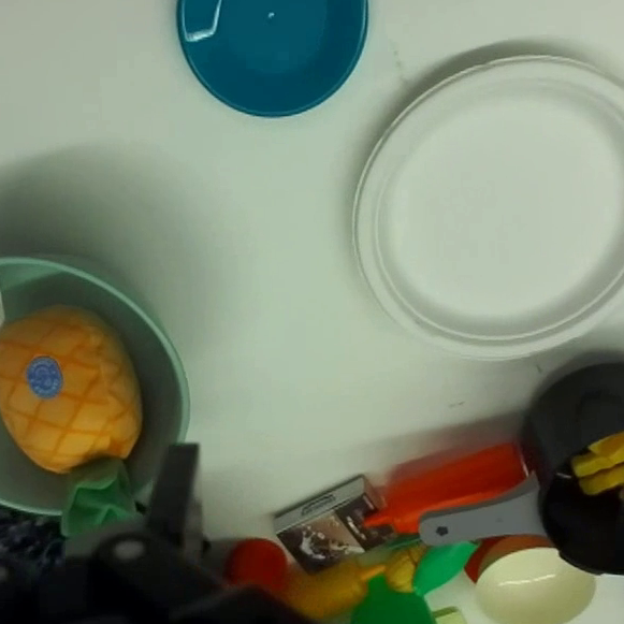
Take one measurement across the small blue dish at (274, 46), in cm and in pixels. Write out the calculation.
Physical size: about 9.5 cm
Opposite edges: (182, 50), (362, 50)
Apparent size = 362 - 182 = 180 px
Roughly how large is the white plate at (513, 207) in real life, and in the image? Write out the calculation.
Physical size: about 17.2 cm
Opposite edges: (405, 326), (618, 84)
Apparent size = sqrt((618 - 405)^2 + (326 - 84)^2) = 322 px
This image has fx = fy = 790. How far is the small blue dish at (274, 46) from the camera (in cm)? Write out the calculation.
Depth = focal length * physical size / apparent size = 790 * 9.5 / 180 = 41.7 cm
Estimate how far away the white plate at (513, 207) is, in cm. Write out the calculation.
Depth = focal length * physical size / apparent size = 790 * 17.2 / 322 = 42.2 cm
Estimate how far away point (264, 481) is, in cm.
56.8
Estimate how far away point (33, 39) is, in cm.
42.8
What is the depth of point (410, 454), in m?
0.55
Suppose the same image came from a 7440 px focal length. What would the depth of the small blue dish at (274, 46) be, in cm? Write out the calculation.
Depth = focal length * physical size / apparent size = 7440 * 9.5 / 180 = 392.7 cm
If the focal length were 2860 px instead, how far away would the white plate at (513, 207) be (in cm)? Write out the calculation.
Depth = focal length * physical size / apparent size = 2860 * 17.2 / 322 = 152.8 cm
